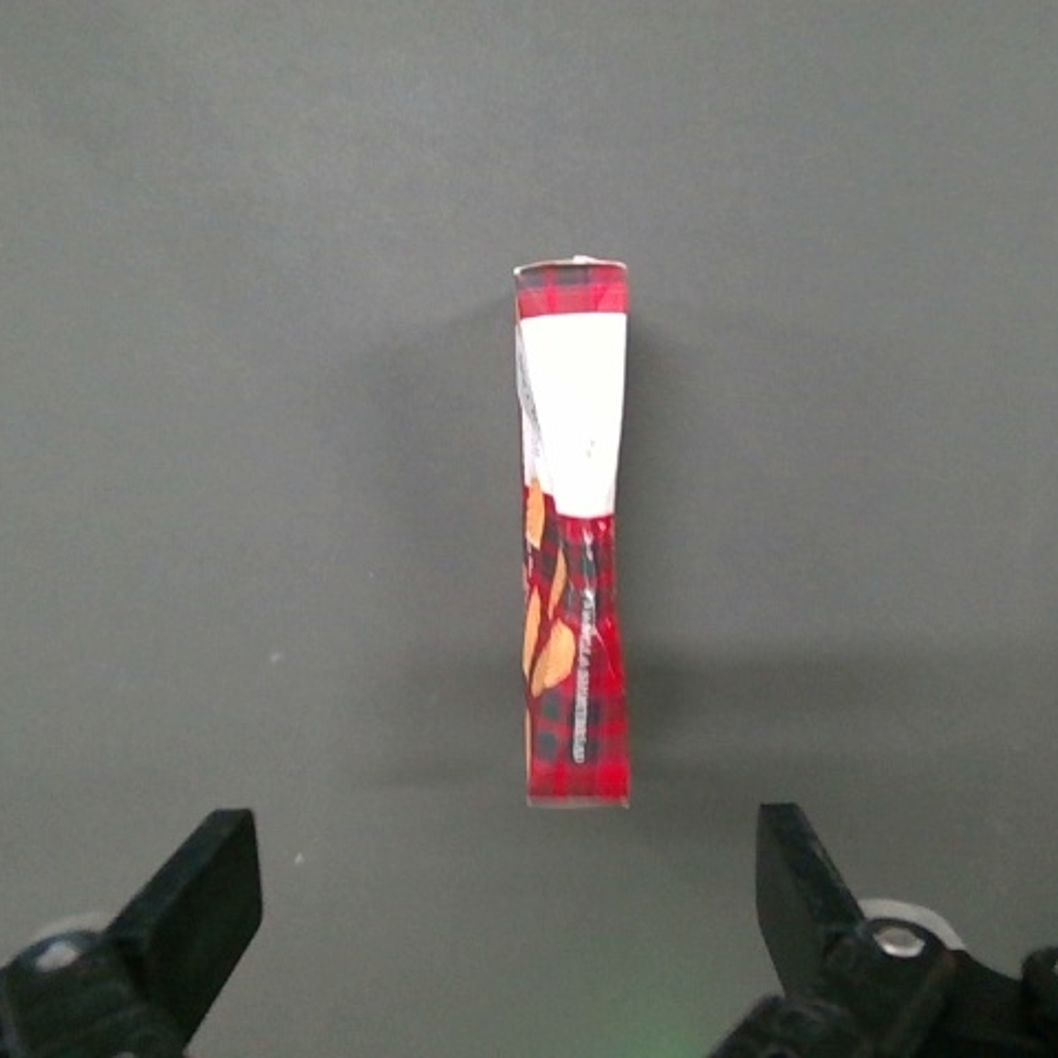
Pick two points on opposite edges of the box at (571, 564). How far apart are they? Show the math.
Real span ~ 21.0 cm
Edge pixels: (570, 261), (573, 803)
Apparent span = sqrt((573 - 570)**2 + (803 - 261)**2) = 542 px
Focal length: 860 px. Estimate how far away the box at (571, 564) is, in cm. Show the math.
Distance = focal length * real span / apparent span = 860 * 21.0 / 542 = 33.3 cm
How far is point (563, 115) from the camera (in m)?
0.394
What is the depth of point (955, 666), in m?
0.441
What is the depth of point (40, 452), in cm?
42.1
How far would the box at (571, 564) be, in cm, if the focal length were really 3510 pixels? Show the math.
Distance = focal length * real span / apparent span = 3510 * 21.0 / 542 = 136.0 cm
